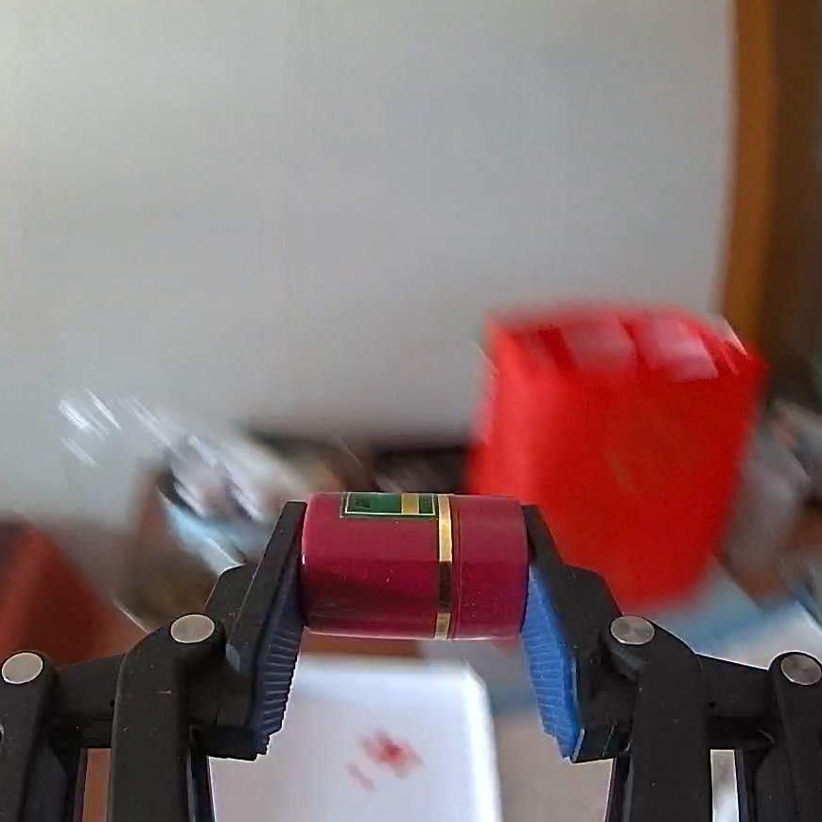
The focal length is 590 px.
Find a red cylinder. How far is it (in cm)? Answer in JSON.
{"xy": [386, 565], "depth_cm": 9.6}
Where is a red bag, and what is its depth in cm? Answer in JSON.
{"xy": [617, 419], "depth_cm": 46.0}
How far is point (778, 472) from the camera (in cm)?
61.7
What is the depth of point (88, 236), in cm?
71.6
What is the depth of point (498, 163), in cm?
83.7
